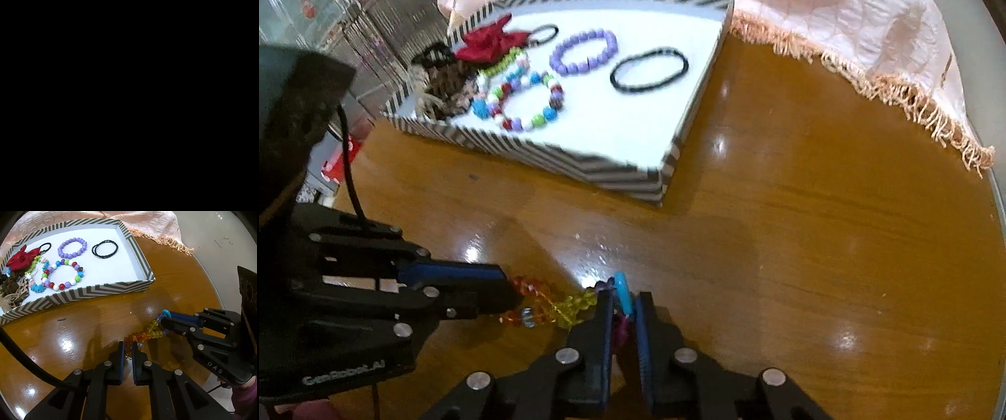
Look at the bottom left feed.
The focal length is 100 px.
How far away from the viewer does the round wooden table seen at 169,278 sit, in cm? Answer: 20.4
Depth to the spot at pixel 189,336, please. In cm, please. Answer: 10.1
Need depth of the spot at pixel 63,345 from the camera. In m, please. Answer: 0.105
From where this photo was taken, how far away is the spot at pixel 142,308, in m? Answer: 0.158
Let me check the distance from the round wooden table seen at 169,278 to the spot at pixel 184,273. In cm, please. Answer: 9.3
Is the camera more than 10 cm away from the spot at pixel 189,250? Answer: Yes
